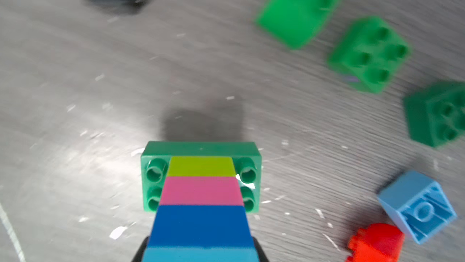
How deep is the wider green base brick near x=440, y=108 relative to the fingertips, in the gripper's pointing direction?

about 7cm

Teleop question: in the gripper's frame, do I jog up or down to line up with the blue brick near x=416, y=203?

down

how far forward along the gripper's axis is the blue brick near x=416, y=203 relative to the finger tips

about 6cm

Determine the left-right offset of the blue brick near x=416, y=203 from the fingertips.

right by 14cm

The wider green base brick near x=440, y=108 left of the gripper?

no

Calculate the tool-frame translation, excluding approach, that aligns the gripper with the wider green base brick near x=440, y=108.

right by 15cm / up by 2cm

